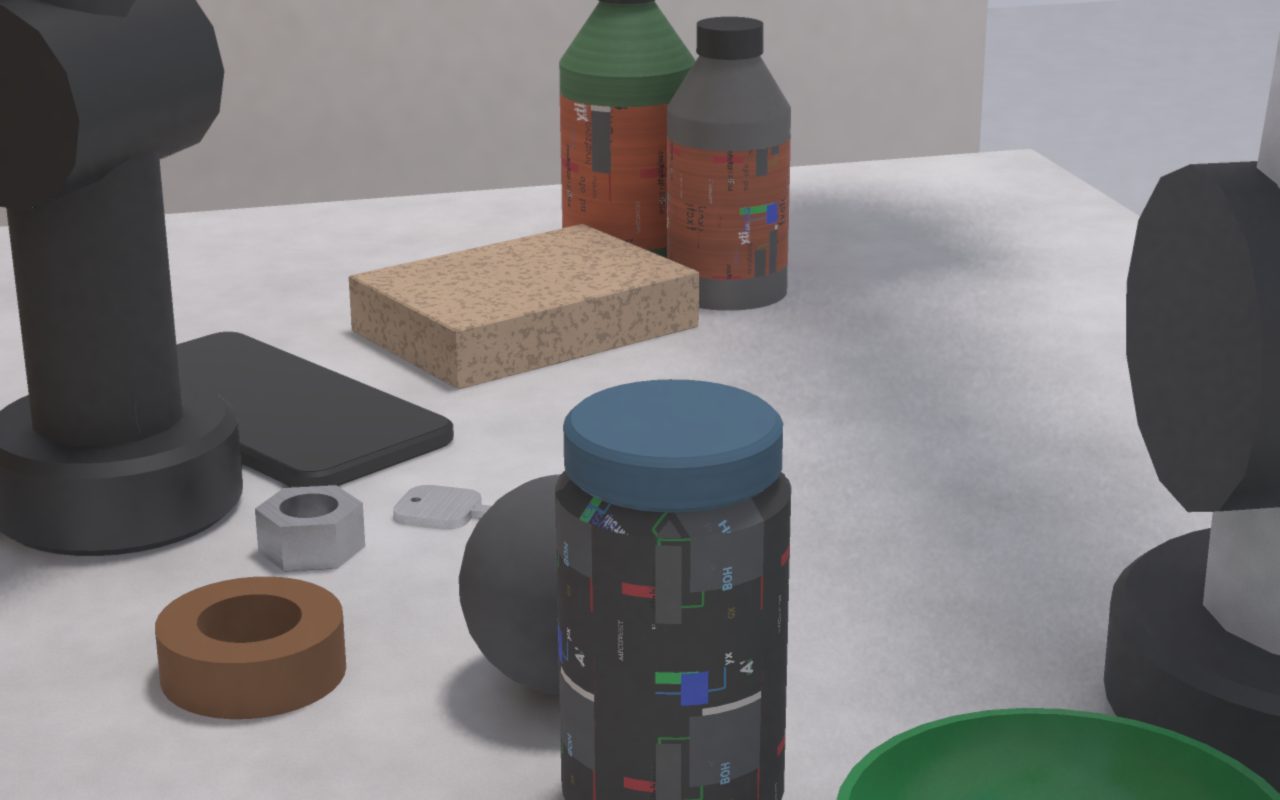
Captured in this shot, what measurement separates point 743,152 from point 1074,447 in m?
0.214

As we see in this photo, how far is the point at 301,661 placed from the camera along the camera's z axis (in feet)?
2.105

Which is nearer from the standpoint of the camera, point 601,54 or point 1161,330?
point 1161,330

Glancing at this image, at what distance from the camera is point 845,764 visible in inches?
24.24

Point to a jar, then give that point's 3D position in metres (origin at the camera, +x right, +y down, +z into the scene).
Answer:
(673, 594), at (0.008, 0.049, 0.539)

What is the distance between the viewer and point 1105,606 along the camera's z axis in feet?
2.315

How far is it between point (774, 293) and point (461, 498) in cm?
25.5

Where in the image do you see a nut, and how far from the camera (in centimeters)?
(310,528), 72.7 centimeters

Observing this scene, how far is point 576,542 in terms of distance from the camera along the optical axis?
548 mm

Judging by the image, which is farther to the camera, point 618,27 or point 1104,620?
point 618,27

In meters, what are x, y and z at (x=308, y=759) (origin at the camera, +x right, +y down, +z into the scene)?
(-0.096, 0.104, 0.620)

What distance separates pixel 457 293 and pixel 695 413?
378 millimetres

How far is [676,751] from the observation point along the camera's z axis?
1.825 feet

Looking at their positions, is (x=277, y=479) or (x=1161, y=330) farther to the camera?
(x=277, y=479)

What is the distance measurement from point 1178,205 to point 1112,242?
0.485 meters

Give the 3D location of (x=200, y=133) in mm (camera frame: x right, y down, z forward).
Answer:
(-153, -93, 749)

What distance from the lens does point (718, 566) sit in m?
0.539

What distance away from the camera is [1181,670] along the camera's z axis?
0.599 meters

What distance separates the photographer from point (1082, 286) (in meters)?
1.005
